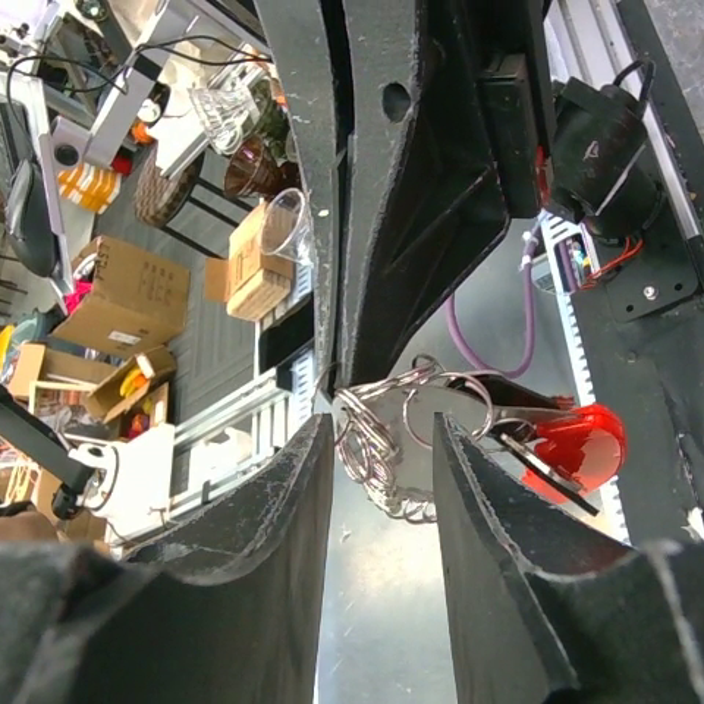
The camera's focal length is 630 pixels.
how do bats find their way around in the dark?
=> many bats make high-pitched sounds and listen for the echoes.
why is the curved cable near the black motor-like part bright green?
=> it's not green, it's purple
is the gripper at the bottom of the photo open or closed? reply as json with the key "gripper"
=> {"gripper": "open"}
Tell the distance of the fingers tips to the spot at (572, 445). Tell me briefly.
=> Distance from the fingertips to the spot at (572, 445): 6.1 cm.
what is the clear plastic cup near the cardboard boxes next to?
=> the clear cup is next to a small cardboard box.
